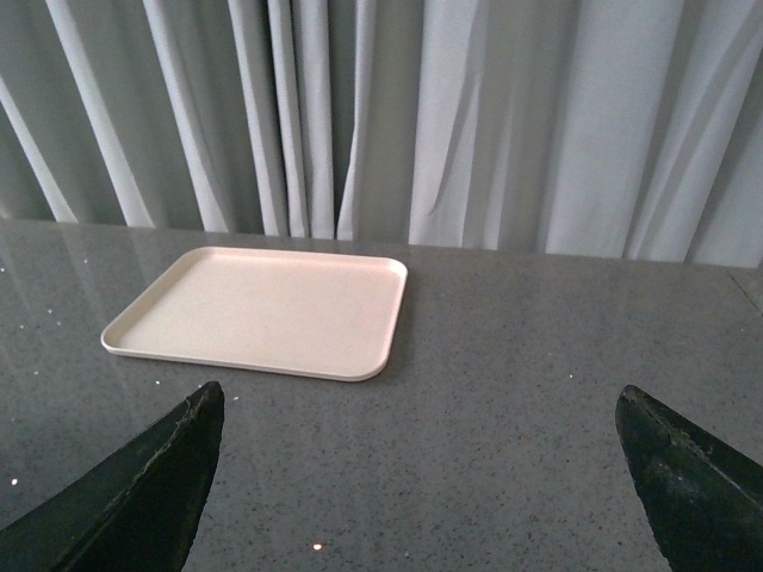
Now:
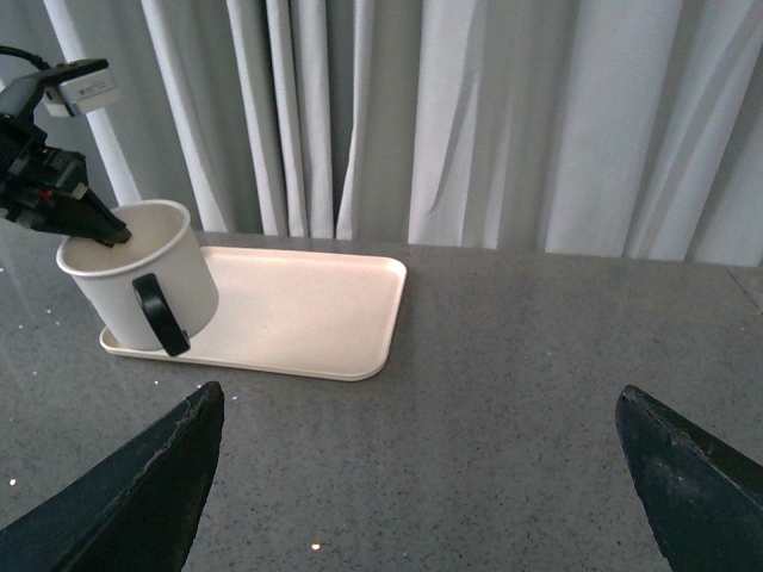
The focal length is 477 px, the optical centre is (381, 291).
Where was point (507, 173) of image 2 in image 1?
[508, 174]
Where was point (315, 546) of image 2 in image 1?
[316, 546]
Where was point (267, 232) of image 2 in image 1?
[268, 233]
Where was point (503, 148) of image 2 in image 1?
[504, 149]
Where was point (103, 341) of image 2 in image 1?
[104, 341]
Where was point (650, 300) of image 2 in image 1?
[650, 302]
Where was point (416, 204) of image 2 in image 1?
[417, 205]
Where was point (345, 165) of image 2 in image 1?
[346, 165]
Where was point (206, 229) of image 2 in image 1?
[207, 229]
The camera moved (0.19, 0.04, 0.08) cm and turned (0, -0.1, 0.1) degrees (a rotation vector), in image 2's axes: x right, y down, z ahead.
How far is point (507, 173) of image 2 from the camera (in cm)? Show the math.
Match in image 1: (508, 174)
Lens distortion: small
Corrected for the turn = (508, 174) rotated by (0, 0.1, -0.1) degrees = (509, 174)
Disparity in x = 509 - 507 = 2 px, too small to triangulate
Estimated depth ≈ 59.8 cm
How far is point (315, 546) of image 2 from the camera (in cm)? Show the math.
Match in image 1: (316, 546)
Lens distortion: small
Corrected for the turn = (316, 546) rotated by (0, 0.1, -0.1) degrees = (317, 546)
Disparity in x = 317 - 315 = 2 px, too small to triangulate
Estimated depth ≈ 31.7 cm
